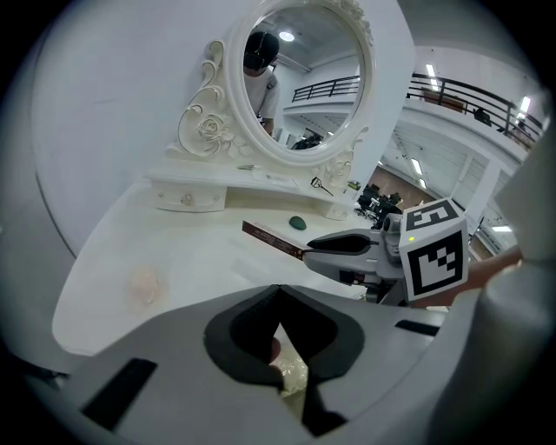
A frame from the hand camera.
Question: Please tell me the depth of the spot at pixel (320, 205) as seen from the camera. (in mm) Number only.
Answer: 536

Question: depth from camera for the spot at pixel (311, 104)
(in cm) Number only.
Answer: 384.7

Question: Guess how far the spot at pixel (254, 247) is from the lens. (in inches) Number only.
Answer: 10.5

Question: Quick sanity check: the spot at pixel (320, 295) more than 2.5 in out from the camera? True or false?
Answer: True

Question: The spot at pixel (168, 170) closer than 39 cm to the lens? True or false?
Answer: True

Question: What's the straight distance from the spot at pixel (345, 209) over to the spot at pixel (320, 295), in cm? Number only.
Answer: 50.6

